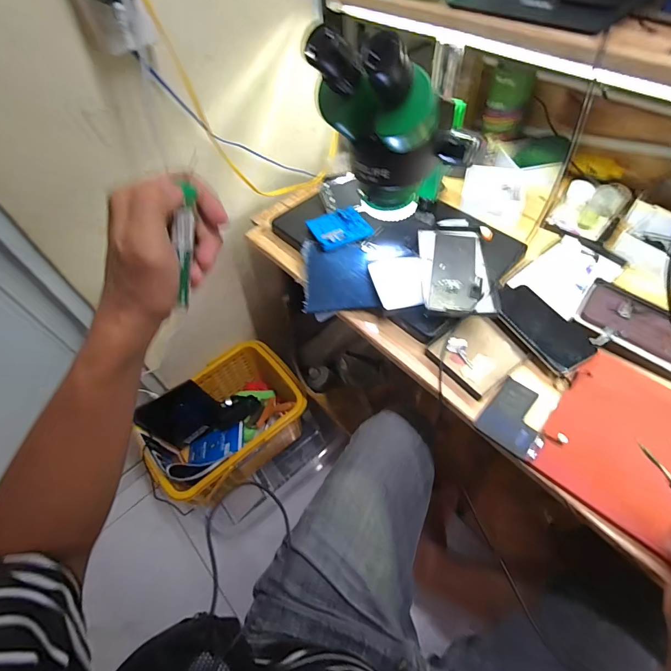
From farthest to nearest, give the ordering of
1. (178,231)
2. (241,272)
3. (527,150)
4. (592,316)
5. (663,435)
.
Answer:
(241,272)
(527,150)
(592,316)
(663,435)
(178,231)

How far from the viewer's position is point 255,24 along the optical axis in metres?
0.58

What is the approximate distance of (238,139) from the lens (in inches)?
26.25

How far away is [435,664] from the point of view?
0.51m

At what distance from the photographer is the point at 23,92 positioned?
0.47 metres

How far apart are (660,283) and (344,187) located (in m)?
0.51

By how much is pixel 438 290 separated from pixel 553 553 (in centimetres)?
70.1

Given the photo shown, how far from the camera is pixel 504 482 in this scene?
0.92 m

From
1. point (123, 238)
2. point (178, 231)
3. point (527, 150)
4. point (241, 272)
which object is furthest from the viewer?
point (241, 272)

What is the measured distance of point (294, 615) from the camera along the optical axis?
46.9 centimetres

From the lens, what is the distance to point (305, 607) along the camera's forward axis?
47.1 cm

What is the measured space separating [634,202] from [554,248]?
16.2cm

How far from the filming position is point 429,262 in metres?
0.57

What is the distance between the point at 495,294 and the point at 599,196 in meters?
0.28

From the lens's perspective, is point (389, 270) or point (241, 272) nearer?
point (389, 270)

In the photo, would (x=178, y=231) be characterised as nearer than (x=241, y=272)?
Yes

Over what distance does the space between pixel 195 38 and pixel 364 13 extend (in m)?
0.25

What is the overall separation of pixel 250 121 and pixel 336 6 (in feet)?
0.72

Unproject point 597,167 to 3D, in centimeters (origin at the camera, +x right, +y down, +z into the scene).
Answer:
(48.5, -31.0, 69.4)

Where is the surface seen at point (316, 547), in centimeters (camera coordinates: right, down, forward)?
(-2.5, 27.8, 51.3)

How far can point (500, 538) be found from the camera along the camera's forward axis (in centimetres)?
89.1

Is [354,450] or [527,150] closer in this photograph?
[354,450]

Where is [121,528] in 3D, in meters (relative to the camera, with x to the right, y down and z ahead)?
(-0.560, 0.503, 1.022)
